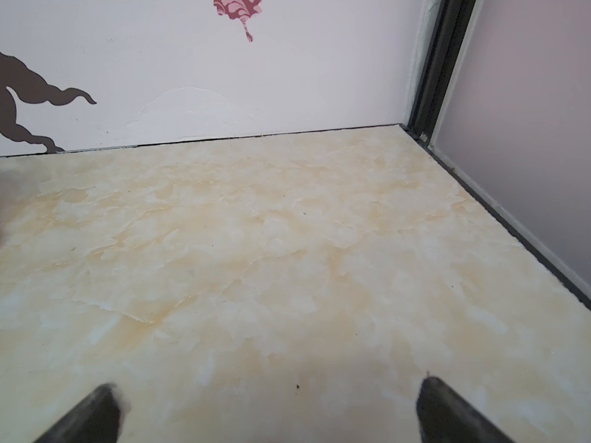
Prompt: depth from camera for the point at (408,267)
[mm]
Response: 269

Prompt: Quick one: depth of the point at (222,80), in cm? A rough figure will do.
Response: 43

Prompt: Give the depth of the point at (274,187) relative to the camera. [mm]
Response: 348

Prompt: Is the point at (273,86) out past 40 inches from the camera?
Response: no

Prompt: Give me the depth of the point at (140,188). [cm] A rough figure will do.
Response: 34

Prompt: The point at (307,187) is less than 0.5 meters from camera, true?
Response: yes

